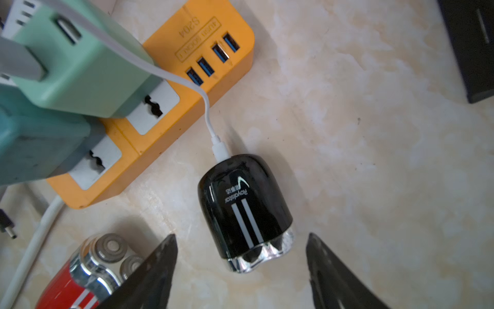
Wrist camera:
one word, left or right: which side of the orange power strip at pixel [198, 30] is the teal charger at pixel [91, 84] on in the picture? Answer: left
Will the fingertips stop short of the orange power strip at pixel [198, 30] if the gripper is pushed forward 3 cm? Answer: yes
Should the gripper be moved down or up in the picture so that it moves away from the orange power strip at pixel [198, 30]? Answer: down
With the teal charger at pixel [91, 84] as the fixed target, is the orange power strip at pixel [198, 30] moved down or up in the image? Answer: down
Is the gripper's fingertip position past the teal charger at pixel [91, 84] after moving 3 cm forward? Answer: yes
